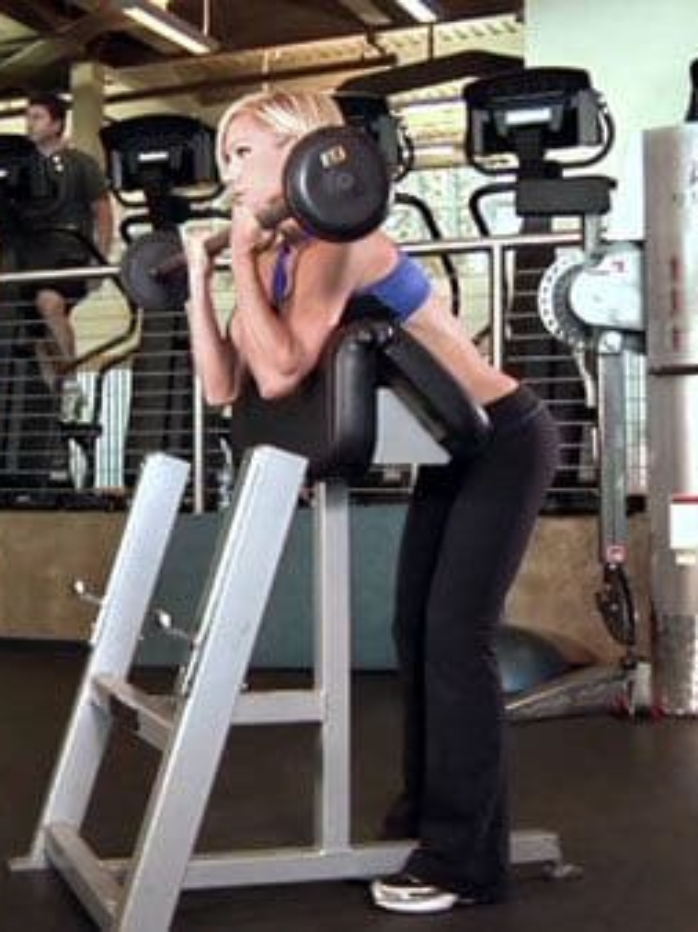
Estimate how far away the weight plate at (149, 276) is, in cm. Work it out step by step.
Endpoints: (154, 229), (154, 312)
Physical span ~ 13.8 cm
Span in pixels = 312 - 229 = 83 px
Focal length ~ 1540 px
Depth = focal length * physical span / span in pixels = 1540 * 13.8 / 83 = 256.0 cm
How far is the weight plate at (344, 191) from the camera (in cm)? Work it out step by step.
Endpoints: (338, 125), (338, 243)
Physical span ~ 15.0 cm
Span in pixels = 243 - 125 = 118 px
Depth = focal length * physical span / span in pixels = 1540 * 15.0 / 118 = 195.8 cm
